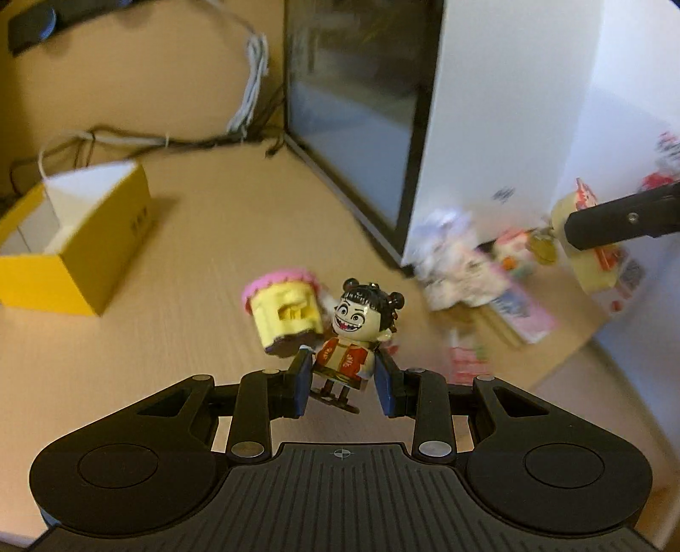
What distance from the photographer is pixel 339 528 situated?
0.136 feet

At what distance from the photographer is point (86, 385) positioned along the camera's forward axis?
16.8 centimetres

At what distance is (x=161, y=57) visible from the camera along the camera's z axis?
0.364 meters

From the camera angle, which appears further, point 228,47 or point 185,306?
point 228,47

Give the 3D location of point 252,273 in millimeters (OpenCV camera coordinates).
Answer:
(-75, -14, 264)

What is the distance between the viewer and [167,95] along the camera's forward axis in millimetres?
415

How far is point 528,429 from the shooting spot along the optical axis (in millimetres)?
62

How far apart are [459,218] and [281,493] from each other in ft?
0.774

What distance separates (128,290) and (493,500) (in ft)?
0.949

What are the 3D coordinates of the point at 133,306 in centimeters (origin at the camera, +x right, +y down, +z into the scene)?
(-17.1, 1.4, 22.4)

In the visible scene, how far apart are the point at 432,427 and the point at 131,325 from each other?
0.235 meters

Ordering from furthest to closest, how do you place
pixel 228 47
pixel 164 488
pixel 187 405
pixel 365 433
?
pixel 228 47 → pixel 365 433 → pixel 187 405 → pixel 164 488

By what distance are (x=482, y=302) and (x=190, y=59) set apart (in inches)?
21.77

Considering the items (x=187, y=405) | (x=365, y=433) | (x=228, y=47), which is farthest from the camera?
(x=228, y=47)

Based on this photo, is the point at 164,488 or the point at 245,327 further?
the point at 245,327

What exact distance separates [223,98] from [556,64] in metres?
0.489

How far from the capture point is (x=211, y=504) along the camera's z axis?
0.044 m

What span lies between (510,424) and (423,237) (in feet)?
0.645

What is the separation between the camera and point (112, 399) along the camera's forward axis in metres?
0.166

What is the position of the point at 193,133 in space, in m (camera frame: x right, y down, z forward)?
(-0.265, -0.282, 0.480)

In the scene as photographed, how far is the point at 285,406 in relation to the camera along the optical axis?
97 mm

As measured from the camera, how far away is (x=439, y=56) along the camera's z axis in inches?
5.68

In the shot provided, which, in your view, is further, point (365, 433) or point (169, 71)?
point (169, 71)
